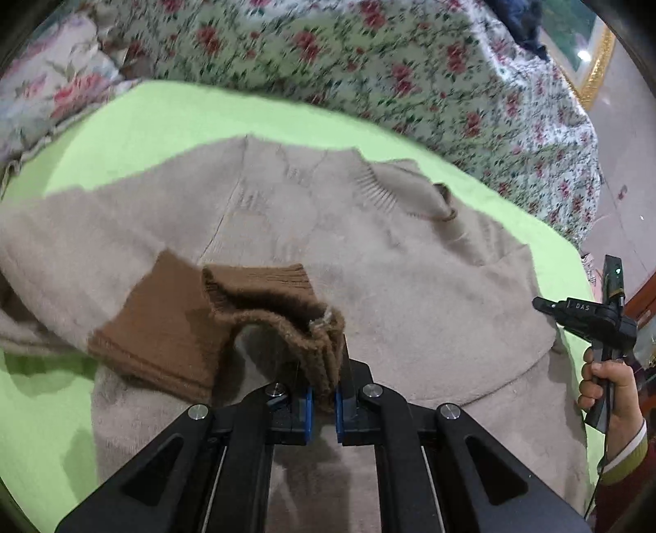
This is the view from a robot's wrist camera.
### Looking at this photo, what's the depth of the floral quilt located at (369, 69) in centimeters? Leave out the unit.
26.9

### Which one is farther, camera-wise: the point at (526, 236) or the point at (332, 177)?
point at (526, 236)

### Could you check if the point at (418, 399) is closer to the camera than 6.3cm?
no

